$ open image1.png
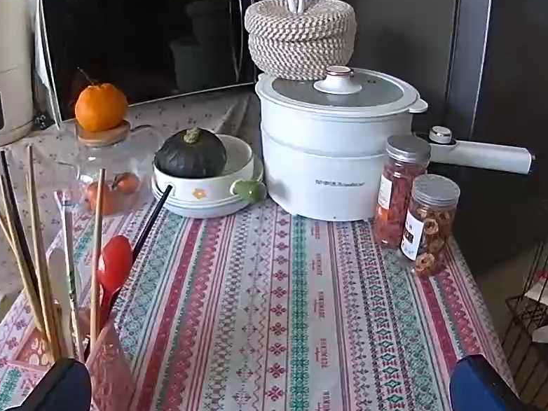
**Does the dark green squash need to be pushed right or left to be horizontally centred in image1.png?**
Right.

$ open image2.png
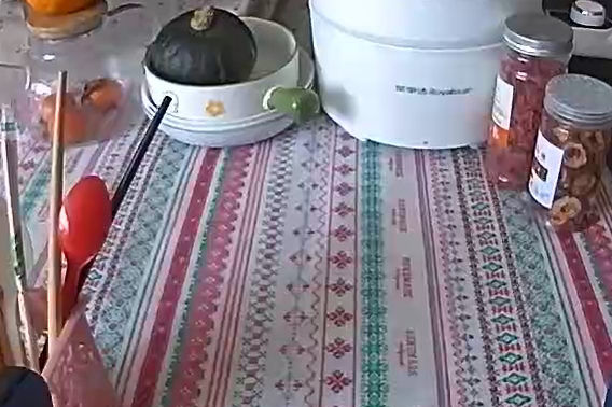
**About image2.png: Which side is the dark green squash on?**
Left.

